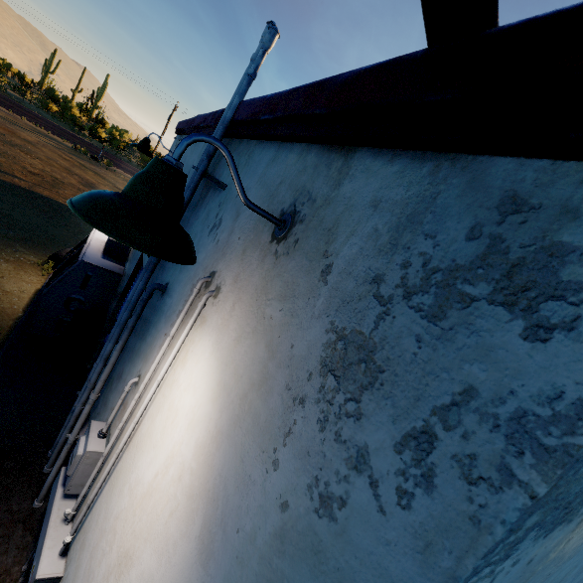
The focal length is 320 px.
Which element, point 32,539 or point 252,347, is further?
point 32,539

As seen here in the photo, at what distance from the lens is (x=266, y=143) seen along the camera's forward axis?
2.05m

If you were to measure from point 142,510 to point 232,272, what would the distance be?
1203mm

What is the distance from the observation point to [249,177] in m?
2.07

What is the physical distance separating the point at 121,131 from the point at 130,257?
6815cm

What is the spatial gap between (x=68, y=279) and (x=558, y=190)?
5933mm

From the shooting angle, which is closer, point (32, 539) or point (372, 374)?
point (372, 374)

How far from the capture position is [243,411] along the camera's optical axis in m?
1.12

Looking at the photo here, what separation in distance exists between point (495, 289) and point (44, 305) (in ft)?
20.1

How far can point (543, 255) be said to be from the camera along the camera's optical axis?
22.4 inches

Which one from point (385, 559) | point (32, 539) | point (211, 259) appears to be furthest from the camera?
point (32, 539)

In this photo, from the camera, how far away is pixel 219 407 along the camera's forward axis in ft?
4.14

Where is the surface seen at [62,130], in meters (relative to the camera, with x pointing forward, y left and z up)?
(28.63, 20.16, 14.09)

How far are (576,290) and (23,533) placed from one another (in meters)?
4.36

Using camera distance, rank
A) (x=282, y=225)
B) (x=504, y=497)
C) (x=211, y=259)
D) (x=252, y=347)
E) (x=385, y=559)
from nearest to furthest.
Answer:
(x=504, y=497)
(x=385, y=559)
(x=252, y=347)
(x=282, y=225)
(x=211, y=259)

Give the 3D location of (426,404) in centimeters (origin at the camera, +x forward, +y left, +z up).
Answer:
(63, -27, -23)

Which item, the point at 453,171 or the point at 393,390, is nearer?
the point at 393,390

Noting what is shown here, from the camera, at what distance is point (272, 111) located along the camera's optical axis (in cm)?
191

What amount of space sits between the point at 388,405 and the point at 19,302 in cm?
724

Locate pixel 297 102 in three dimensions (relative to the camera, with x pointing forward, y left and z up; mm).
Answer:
(1632, -30, 951)

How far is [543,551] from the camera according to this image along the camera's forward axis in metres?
0.66

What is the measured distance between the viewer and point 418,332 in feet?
2.31

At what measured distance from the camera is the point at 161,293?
2.79m
